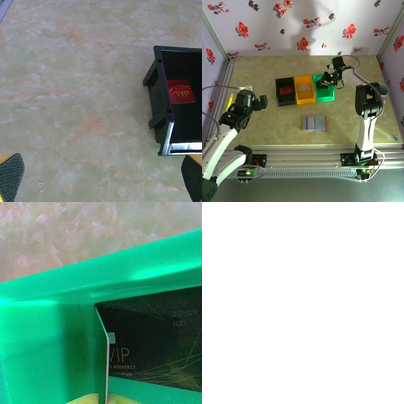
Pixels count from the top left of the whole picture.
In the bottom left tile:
Could you work out how far sideways the hand must move to line up with the black VIP card near (175, 338)?

It's 1.8 in to the right.

Would the gripper still be short of the black VIP card near (175, 338) after advancing 2.9 in in the direction it points? (yes/no)

No.

